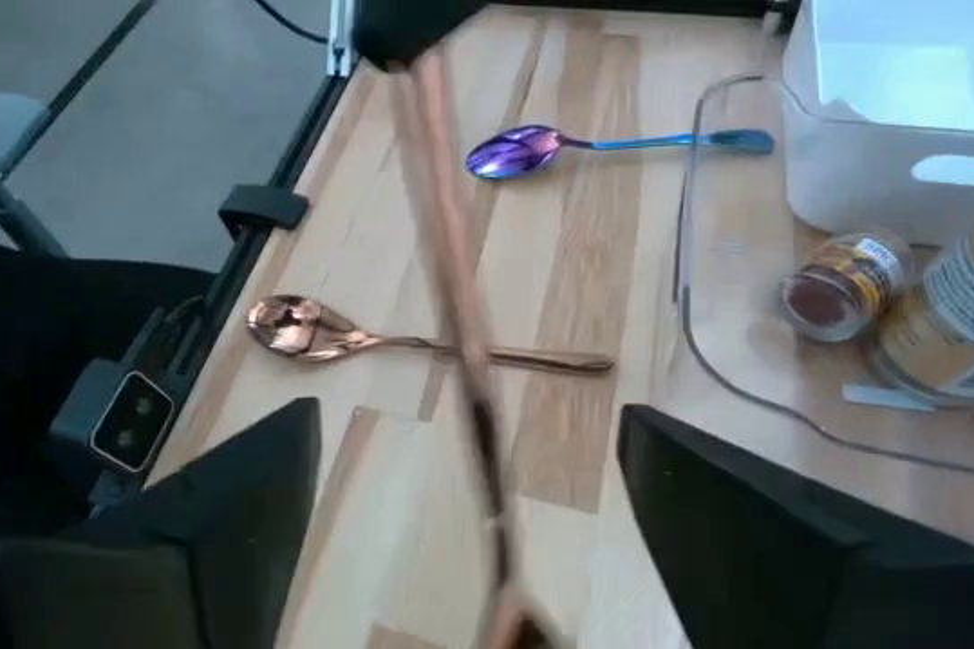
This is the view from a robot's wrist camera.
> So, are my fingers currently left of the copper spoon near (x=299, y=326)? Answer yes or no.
no
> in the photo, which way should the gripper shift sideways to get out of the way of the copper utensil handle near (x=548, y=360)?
left
